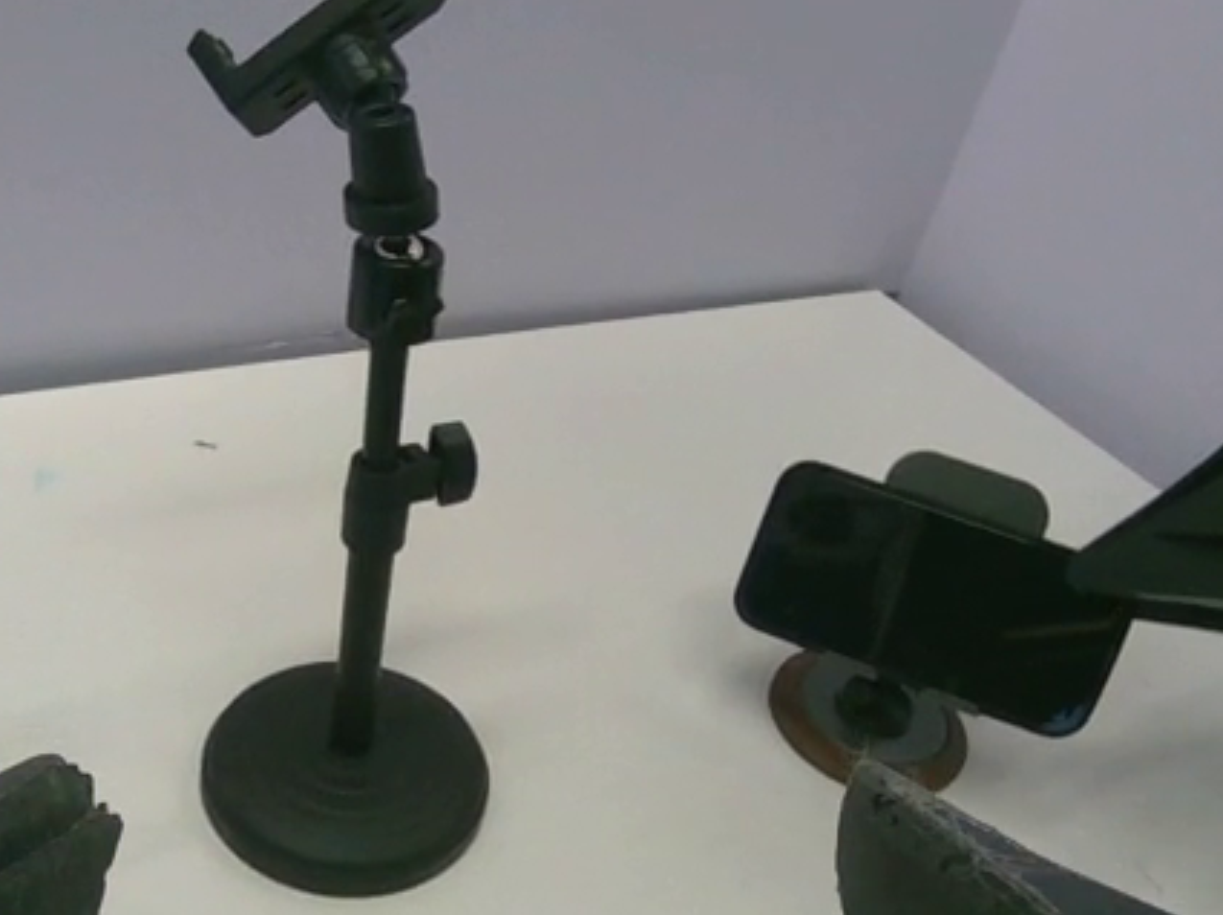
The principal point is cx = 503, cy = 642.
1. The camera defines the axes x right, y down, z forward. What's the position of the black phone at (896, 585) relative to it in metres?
(0.162, -0.023, 0.514)
